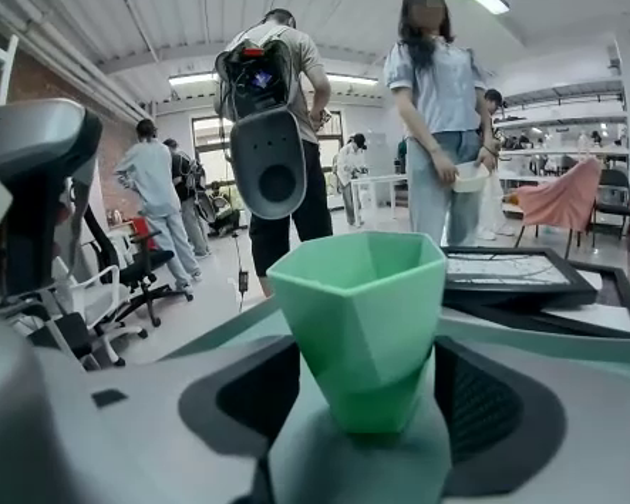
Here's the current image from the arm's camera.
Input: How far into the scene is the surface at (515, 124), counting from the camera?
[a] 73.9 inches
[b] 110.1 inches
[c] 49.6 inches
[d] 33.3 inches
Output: [a] 73.9 inches
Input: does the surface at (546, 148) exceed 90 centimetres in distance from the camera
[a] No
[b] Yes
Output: [b] Yes
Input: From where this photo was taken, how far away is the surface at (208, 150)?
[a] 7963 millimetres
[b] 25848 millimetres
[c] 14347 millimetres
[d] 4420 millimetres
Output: [d] 4420 millimetres
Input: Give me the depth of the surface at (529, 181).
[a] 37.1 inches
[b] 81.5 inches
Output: [b] 81.5 inches
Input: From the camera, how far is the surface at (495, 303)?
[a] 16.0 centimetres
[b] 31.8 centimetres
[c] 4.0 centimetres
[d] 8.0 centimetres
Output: [a] 16.0 centimetres
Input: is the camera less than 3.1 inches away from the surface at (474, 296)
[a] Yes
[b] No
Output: [b] No
